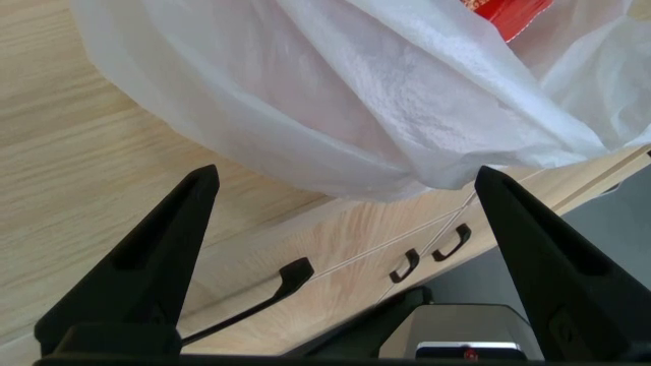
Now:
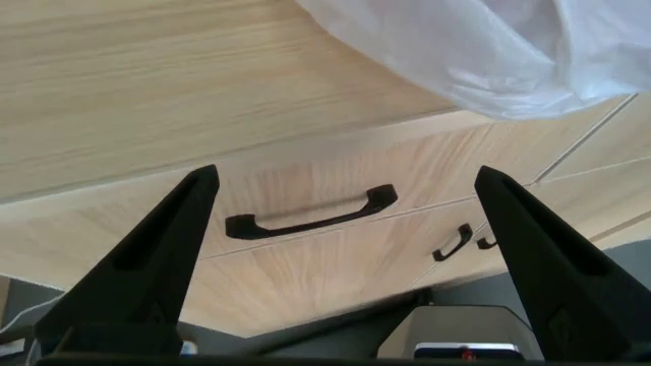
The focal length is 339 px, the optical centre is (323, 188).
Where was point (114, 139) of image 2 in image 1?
out of view
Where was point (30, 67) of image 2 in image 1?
out of view
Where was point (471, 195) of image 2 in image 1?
[412, 226]
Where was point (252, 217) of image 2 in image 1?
hidden
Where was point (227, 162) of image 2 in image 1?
hidden
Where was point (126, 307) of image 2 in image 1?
on the gripper
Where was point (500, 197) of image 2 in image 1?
on the gripper
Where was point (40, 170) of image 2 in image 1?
out of view
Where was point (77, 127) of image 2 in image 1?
out of view
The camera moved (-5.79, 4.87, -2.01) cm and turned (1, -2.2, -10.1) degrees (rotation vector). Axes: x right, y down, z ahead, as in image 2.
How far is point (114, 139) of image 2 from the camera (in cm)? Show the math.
Same point in image 1: out of view, so can't triangulate
Depth ≈ 18.1 cm
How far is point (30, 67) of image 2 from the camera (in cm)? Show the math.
Same point in image 1: out of view, so can't triangulate
Depth ≈ 19.5 cm
